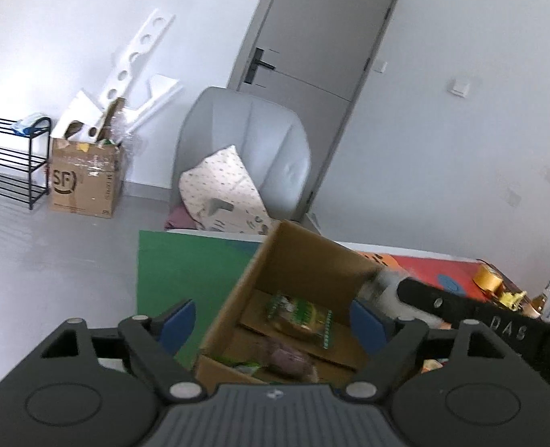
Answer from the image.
The camera is separated from the spot at pixel <502, 296> by 0.603 m.
The depth of the spot at pixel <369, 79> is 1.846 m.
Between the spot at pixel <223, 314> and the spot at pixel <54, 30>, the one lying at greater depth is the spot at pixel <54, 30>.
As far as I can tell, the spot at pixel <120, 3> is 1.165 m from the camera.
The spot at pixel <102, 70> appears at a camera distance of 1.345 m.
The spot at pixel <73, 242> has a depth from the camera of 1.260 m.
